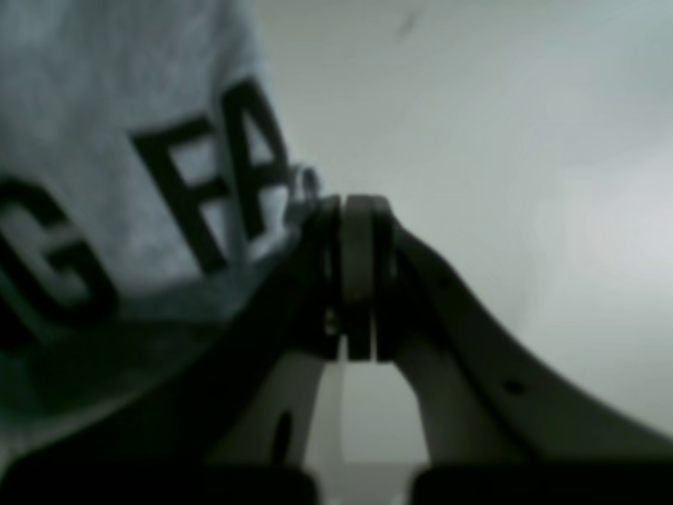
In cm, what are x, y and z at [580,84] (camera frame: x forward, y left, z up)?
(12.3, -8.2, 5.7)

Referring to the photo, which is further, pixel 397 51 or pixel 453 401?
pixel 397 51

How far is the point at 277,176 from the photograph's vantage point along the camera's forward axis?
128 mm

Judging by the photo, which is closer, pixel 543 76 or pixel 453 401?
pixel 453 401

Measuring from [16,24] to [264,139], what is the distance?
0.09 meters

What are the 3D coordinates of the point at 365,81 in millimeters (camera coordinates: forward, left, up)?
(130, -10, 58)

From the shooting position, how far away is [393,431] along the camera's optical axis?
14.5 cm

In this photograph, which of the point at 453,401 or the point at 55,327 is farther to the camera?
the point at 55,327

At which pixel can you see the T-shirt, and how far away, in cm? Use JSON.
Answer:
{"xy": [59, 140], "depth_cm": 13.2}

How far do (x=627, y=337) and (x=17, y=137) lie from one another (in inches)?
8.68

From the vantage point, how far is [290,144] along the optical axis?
0.427 feet

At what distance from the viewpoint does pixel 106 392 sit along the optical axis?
5.41 inches

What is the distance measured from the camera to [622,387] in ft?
0.44

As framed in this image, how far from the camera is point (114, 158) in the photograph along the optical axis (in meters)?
0.13

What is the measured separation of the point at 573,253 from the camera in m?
0.13

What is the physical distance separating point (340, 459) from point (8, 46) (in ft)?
0.59

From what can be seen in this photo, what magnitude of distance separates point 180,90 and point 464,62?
93 mm

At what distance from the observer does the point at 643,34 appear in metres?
0.12
